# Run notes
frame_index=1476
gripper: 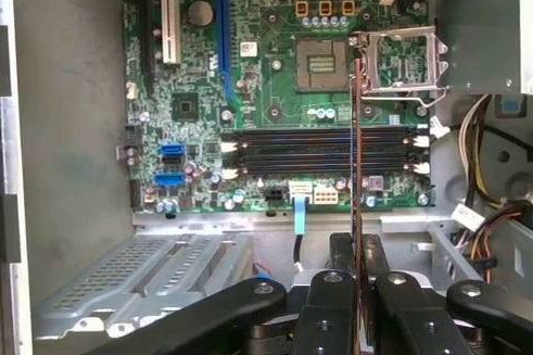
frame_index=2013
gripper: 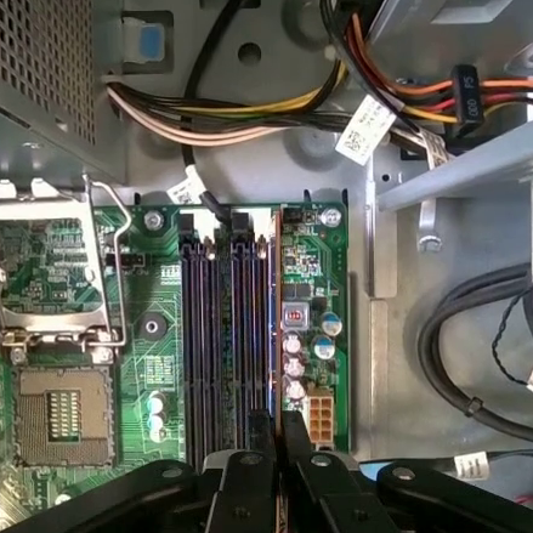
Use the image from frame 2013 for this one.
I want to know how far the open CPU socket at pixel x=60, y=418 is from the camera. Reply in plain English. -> Seen from the camera, the open CPU socket at pixel x=60, y=418 lies at a depth of 20 centimeters.
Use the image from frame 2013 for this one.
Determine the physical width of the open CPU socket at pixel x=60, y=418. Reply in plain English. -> The estimated width of the open CPU socket at pixel x=60, y=418 is 4 centimeters.
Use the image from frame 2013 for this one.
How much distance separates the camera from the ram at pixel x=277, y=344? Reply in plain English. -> The ram at pixel x=277, y=344 appears at a camera distance of 19 centimeters.
